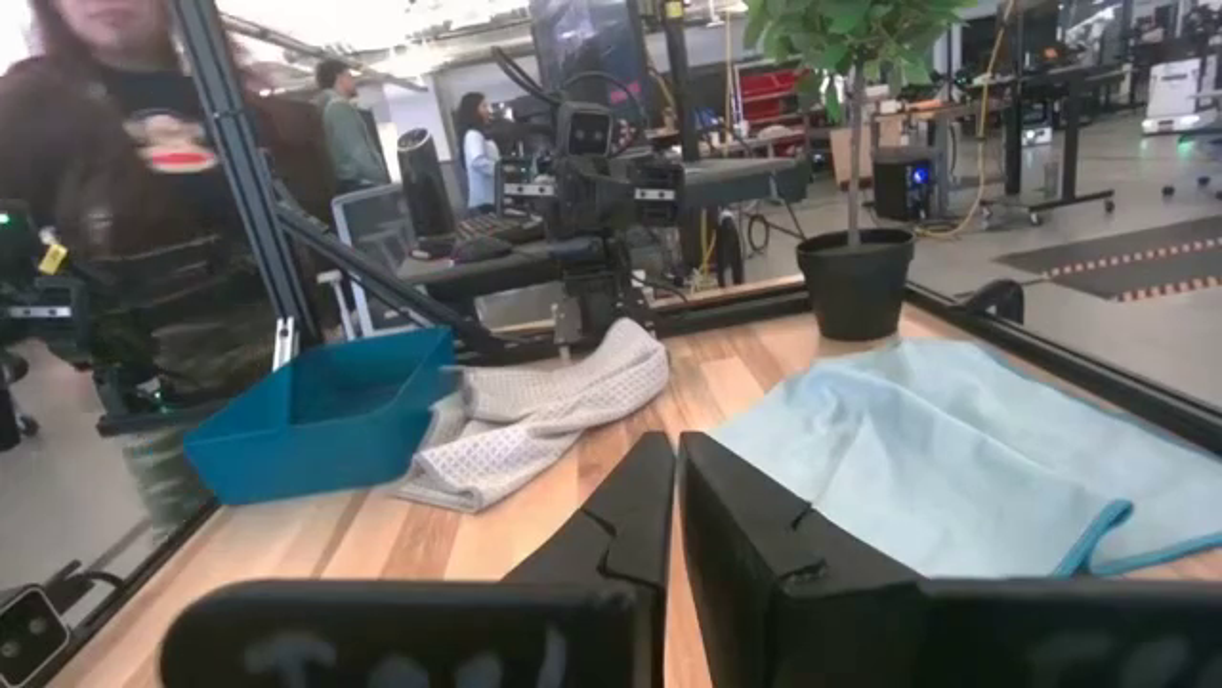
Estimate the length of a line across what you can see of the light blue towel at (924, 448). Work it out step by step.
Actual size ~ 27.2 cm
Opposite edges: (785, 383), (1163, 561)
Size in pixels = sqrt((1163 - 785)**2 + (561 - 383)**2) = 418 px
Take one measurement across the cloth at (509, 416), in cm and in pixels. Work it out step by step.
Actual size ~ 28.7 cm
Opposite edges: (396, 492), (643, 328)
Size in pixels = sqrt((643 - 396)**2 + (492 - 328)**2) = 296 px
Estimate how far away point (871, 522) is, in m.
0.374
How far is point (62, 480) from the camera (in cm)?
290.8
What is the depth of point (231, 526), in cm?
50.1
